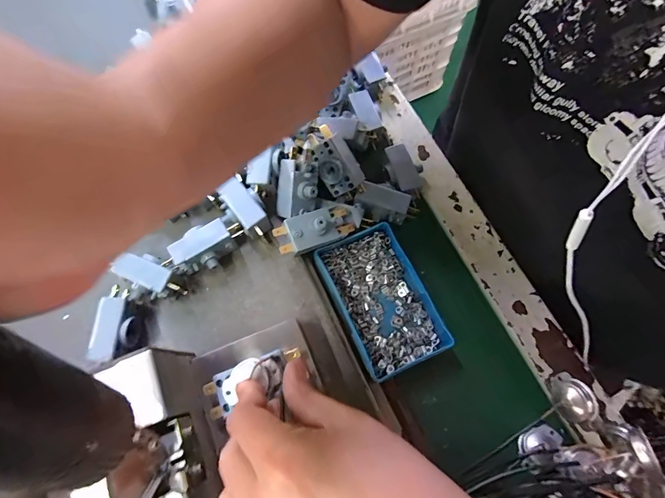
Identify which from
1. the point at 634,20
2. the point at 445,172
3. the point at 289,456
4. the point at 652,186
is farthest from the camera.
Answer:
the point at 445,172

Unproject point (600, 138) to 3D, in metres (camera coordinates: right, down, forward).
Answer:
(0.160, -0.066, 0.239)

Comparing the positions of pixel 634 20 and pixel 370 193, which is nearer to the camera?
pixel 634 20

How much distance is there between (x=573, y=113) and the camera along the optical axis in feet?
0.786

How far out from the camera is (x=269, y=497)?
15.4 centimetres

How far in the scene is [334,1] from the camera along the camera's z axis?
0.218m

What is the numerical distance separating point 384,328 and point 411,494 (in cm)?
16.9

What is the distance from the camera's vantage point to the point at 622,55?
0.649 feet

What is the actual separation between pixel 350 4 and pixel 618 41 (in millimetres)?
139

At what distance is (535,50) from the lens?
24.1 centimetres

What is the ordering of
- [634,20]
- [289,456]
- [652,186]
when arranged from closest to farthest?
[289,456] < [634,20] < [652,186]

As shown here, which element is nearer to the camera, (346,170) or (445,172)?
(346,170)

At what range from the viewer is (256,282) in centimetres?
30.4

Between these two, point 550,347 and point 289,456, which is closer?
point 289,456

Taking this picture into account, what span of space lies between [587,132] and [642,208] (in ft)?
0.178

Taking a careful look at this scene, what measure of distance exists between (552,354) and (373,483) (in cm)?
22.6

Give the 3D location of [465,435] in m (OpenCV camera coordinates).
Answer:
(0.102, 0.143, 0.299)

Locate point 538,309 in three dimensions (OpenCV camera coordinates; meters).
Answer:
(0.169, 0.050, 0.326)

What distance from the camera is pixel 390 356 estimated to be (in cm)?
30.5

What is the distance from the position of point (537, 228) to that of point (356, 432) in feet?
0.816

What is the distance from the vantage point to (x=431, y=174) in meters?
0.369

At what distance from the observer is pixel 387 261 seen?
0.333 m

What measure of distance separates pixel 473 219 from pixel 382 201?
3.39 inches
